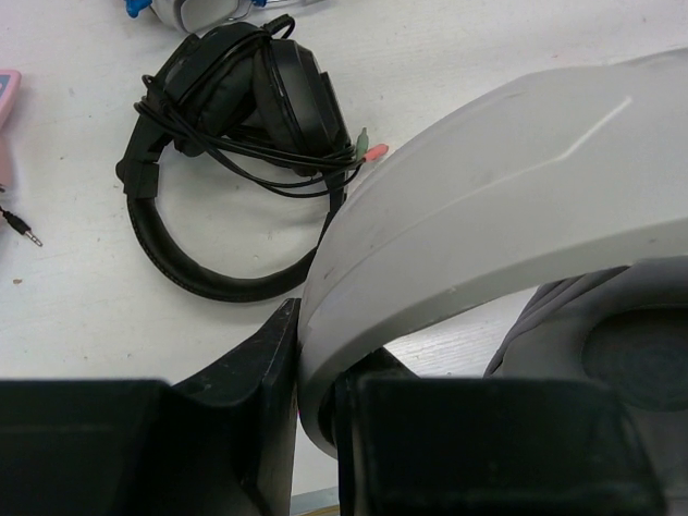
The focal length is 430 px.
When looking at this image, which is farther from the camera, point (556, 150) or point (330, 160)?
point (330, 160)

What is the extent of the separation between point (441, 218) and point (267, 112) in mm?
215

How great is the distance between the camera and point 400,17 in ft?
1.100

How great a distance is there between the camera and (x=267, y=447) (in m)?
0.076

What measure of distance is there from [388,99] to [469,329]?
0.624 feet

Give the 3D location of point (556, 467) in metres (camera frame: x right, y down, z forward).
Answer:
(0.015, 0.015, 0.030)

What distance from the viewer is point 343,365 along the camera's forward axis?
0.086m

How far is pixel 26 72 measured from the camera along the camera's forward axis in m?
0.324

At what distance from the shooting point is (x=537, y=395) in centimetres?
3.3

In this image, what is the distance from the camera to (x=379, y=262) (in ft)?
0.254

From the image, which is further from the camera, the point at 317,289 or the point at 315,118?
the point at 315,118

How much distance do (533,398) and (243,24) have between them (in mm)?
286

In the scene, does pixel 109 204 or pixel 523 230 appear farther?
pixel 109 204

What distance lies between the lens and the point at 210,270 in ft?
1.044

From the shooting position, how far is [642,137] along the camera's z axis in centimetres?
5.9

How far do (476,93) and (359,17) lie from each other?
109mm

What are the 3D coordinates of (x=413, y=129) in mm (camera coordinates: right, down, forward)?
(54, -101, 335)
